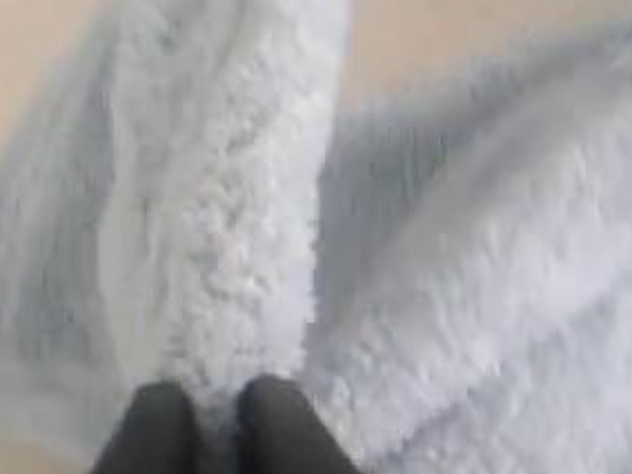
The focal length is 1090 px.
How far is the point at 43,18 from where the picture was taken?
14.01 inches

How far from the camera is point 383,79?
0.327 metres

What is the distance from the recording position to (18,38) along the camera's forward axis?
0.356 m

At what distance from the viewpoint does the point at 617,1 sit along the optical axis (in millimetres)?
321

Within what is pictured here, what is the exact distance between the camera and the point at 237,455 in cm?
10.6
